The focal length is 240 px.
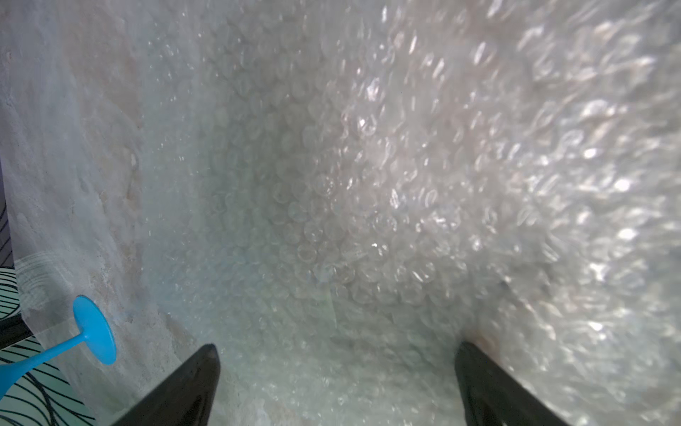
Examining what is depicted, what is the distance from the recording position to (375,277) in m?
0.107

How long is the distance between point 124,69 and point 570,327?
0.823 ft

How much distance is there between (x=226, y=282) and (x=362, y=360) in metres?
0.094

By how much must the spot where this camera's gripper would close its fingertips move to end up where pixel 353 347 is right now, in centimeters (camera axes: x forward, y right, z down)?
(2.8, 0.9, 1.2)

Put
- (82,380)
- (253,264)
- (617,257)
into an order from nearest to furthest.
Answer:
(617,257), (253,264), (82,380)

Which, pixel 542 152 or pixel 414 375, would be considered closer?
pixel 542 152

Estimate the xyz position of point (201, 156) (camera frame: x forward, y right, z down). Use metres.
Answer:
(0.135, -0.076, -0.032)

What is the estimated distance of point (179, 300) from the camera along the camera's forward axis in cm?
18.4

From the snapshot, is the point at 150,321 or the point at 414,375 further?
the point at 150,321

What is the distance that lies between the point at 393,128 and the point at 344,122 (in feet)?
0.065

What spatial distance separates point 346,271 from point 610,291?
3.51 inches

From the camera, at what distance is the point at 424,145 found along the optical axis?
0.085m

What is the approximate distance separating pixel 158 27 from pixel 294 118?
9.6cm

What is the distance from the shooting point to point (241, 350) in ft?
0.548

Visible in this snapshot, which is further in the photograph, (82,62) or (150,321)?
(150,321)

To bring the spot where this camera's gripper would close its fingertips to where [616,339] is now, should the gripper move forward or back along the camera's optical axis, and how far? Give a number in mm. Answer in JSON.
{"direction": "back", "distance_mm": 19}

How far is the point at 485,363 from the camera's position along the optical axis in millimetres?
81

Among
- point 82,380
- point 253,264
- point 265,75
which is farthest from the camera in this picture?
point 82,380

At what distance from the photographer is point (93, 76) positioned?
0.535 feet

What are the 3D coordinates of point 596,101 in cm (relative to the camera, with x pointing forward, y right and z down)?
(6.5, 7.1, -3.0)

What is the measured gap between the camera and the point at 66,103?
188 millimetres

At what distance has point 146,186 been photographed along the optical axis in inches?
6.56

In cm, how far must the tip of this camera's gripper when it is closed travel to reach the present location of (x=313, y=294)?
3.5

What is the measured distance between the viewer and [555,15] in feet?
0.211

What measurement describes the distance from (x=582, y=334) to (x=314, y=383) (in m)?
0.128

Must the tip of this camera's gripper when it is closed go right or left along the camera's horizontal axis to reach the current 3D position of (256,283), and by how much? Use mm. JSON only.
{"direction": "left", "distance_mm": 48}

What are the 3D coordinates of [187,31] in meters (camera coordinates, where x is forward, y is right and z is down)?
(0.118, -0.074, -0.086)
